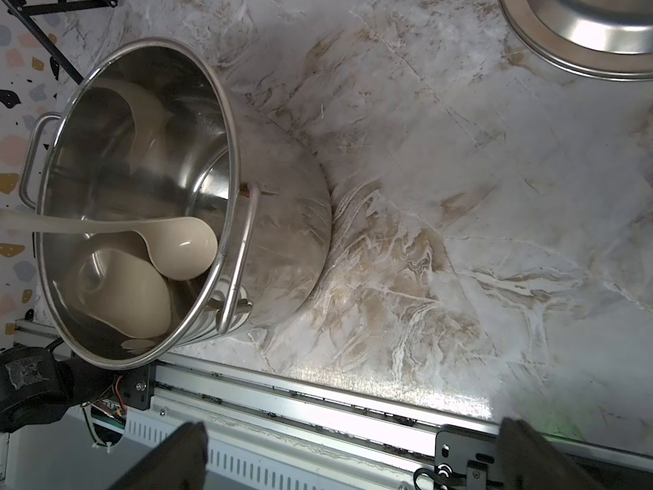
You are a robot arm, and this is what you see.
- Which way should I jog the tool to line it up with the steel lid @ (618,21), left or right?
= right
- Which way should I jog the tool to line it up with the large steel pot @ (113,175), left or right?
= left
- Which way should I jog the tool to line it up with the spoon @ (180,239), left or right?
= left
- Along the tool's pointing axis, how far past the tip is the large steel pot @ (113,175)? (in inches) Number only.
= 12
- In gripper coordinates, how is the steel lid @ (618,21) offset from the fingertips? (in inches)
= right: 9, up: 5, forward: 10
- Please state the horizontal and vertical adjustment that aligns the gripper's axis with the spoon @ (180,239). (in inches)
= left: 8, down: 3
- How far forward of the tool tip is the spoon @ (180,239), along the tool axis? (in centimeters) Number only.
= 28
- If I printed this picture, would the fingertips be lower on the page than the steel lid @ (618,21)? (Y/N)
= Y
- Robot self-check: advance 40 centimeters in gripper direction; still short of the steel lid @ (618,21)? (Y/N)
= N
